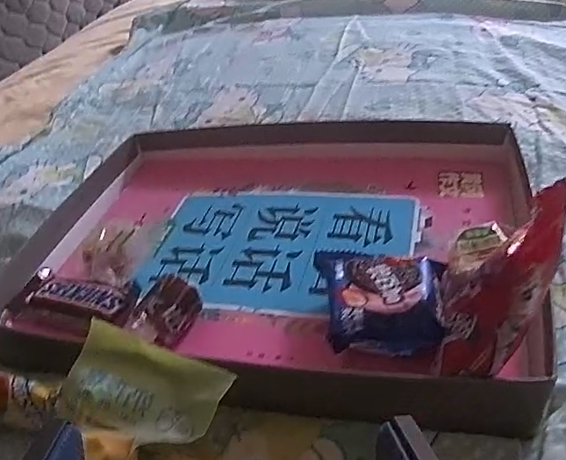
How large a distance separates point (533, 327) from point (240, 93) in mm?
392

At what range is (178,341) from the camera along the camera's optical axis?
27.0 centimetres

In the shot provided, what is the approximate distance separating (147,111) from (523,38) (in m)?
0.434

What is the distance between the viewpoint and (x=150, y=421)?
8.20 inches

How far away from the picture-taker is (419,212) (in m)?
0.332

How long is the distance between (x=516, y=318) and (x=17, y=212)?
38.3 cm

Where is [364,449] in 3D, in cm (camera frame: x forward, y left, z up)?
(20.7, -3.5, -8.9)

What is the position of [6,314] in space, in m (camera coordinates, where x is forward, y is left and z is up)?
(0.293, 0.167, -0.049)

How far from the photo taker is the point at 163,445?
205 mm

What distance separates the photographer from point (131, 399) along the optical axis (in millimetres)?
214

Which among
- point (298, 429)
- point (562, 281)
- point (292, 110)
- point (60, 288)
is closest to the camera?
point (298, 429)

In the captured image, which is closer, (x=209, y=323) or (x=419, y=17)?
(x=209, y=323)

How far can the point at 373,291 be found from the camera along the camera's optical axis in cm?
24.4

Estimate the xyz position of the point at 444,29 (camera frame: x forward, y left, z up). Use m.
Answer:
(0.602, -0.197, 0.244)

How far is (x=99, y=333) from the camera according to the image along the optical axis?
0.234 metres

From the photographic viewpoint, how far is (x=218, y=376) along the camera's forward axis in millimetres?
208

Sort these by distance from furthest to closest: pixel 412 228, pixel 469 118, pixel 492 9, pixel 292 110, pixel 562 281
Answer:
pixel 492 9 > pixel 292 110 > pixel 469 118 > pixel 412 228 > pixel 562 281

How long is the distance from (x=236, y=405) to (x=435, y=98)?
1.129 feet

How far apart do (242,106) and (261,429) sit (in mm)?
357

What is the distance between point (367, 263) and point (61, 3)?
0.934m

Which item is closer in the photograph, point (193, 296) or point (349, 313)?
point (349, 313)

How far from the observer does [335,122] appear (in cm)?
39.1

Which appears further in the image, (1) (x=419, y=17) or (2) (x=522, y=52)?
(1) (x=419, y=17)
